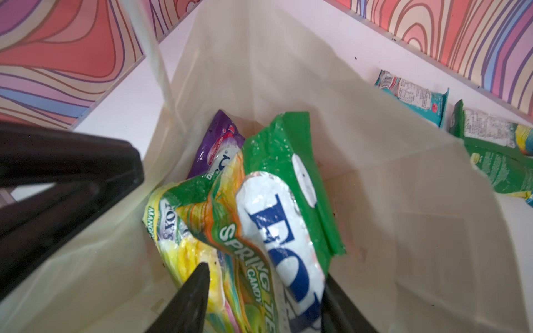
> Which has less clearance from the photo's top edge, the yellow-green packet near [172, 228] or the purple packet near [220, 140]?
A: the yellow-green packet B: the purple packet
B
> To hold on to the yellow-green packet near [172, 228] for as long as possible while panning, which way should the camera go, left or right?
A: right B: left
B
